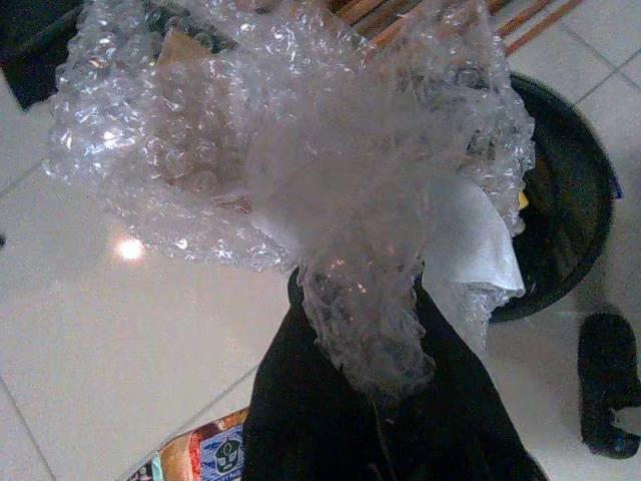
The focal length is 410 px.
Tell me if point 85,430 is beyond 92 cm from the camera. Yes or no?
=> no
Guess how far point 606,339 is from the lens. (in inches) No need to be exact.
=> It's about 22 in away.
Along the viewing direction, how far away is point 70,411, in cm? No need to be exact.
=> 70 cm.
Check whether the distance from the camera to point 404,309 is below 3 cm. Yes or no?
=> no
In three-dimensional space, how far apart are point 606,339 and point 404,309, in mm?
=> It's about 638 mm.
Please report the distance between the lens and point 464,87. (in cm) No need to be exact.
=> Roughly 11 cm from the viewpoint.
